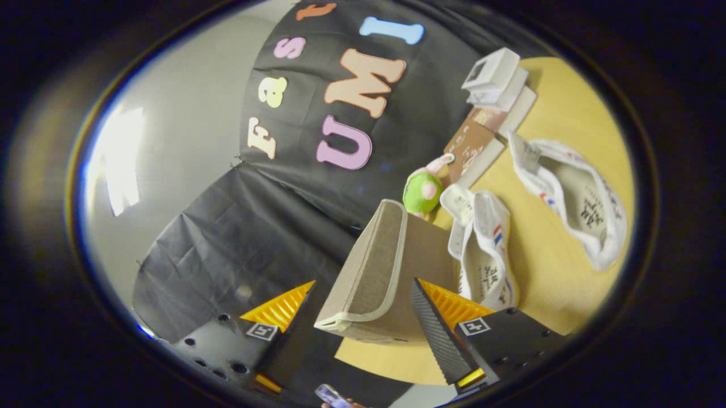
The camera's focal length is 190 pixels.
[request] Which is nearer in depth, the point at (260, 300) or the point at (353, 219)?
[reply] Going with the point at (260, 300).
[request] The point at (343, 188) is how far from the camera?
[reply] The depth is 112.5 cm.
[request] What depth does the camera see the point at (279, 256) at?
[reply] That's 92.0 cm.
